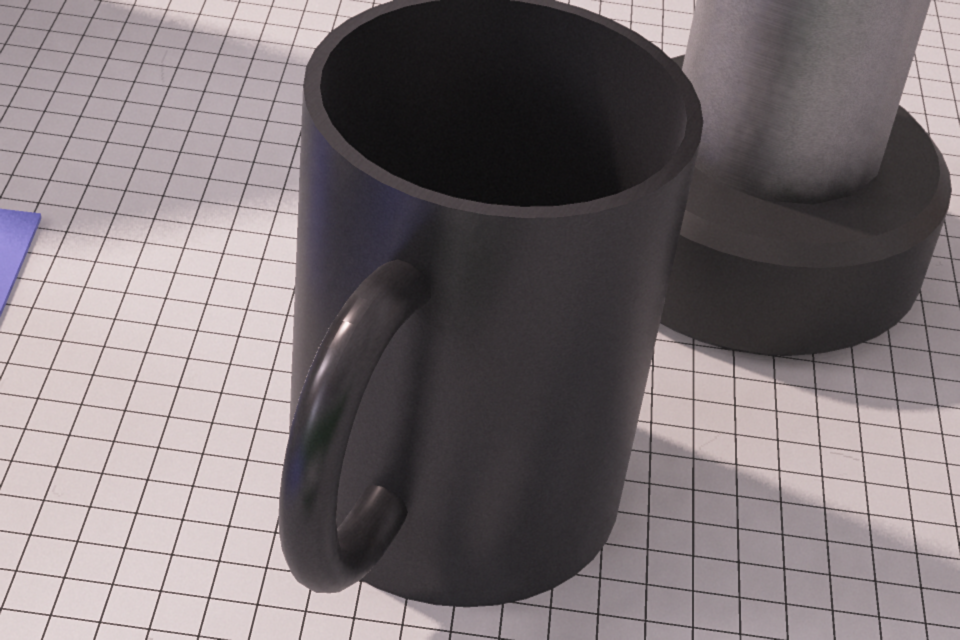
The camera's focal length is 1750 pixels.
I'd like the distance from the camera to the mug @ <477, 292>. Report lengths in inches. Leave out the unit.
11.8
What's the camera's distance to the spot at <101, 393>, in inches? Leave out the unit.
15.3
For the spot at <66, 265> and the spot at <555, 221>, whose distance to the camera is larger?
spot at <66, 265>
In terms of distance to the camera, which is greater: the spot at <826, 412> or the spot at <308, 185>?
spot at <826, 412>
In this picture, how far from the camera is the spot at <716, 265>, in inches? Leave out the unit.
15.9
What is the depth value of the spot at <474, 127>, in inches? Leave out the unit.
14.2
